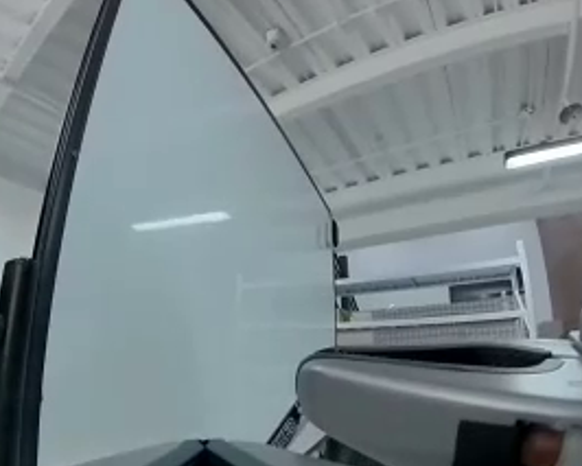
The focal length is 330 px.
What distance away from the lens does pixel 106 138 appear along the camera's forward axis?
30.9 cm

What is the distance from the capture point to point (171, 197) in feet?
1.327

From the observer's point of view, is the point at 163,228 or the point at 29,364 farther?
the point at 163,228

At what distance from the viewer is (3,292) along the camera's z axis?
18.1cm

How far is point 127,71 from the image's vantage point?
1.184ft

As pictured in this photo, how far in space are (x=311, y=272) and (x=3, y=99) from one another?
7.527 ft

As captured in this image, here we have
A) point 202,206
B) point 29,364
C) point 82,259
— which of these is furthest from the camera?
point 202,206

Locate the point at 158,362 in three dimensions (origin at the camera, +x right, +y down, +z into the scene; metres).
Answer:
(-0.144, 0.145, 0.329)

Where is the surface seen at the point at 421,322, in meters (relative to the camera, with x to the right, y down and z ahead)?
(1.637, 1.054, 4.048)

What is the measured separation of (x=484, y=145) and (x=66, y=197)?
3433 millimetres

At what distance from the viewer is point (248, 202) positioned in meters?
0.640

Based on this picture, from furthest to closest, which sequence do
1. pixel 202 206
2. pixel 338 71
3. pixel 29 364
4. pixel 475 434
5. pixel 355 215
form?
pixel 355 215 > pixel 338 71 > pixel 202 206 > pixel 29 364 > pixel 475 434

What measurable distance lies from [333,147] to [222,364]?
2.783m

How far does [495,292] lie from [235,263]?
409.1 cm

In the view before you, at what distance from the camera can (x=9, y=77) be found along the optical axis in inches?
60.40

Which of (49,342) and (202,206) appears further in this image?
(202,206)

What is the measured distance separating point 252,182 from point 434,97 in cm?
228.6

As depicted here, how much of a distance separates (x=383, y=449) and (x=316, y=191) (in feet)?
3.855

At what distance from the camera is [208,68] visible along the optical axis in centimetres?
57.4

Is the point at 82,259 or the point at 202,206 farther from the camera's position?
the point at 202,206

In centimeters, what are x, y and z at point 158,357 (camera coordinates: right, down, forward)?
(-14.5, 14.0, 33.0)

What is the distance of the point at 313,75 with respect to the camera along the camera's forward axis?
7.329 feet

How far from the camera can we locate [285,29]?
1.867 metres
